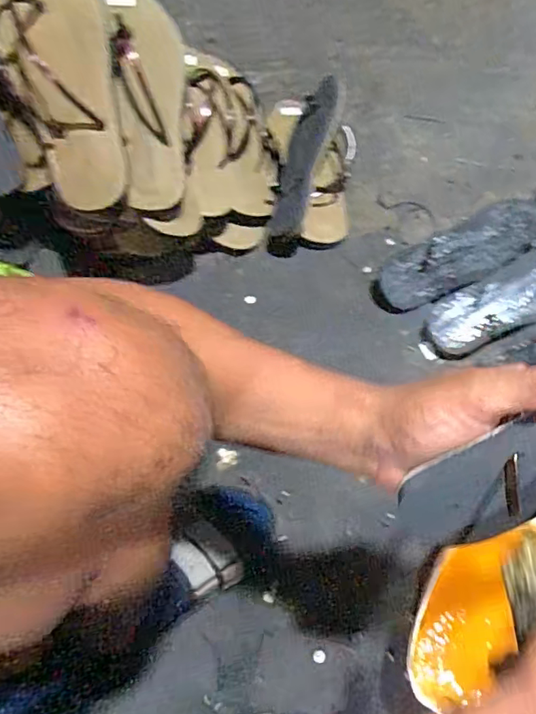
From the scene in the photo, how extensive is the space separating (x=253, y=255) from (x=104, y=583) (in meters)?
0.561

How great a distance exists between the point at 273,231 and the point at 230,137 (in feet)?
0.415

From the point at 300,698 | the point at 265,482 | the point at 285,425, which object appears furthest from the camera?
the point at 265,482

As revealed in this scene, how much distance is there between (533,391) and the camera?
21.2 centimetres

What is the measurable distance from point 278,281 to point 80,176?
24.7 centimetres

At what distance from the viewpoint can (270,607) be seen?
0.548 metres

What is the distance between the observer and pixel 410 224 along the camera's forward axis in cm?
73.5

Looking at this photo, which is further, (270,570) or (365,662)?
(270,570)

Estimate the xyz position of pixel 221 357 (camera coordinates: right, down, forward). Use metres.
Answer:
(-0.020, 0.006, 0.332)

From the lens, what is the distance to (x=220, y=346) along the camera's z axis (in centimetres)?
33.6

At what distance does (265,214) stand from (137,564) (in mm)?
570

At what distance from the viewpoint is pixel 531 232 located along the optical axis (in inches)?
24.78

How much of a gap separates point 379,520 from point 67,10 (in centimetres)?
60.2

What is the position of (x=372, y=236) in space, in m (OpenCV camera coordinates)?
(0.160, -0.157, 0.739)

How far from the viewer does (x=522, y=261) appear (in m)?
0.618

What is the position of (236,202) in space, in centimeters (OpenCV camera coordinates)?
(-2.1, -18.7, 73.6)

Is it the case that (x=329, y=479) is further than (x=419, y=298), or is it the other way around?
(x=419, y=298)

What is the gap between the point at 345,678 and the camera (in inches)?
19.69

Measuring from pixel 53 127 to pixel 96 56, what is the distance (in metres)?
0.088

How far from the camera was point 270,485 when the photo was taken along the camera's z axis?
0.600 meters

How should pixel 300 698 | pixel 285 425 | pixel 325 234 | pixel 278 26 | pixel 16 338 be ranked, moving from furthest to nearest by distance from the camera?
pixel 278 26 > pixel 325 234 > pixel 300 698 > pixel 285 425 > pixel 16 338

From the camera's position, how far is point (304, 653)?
521mm

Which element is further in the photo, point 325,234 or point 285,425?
point 325,234
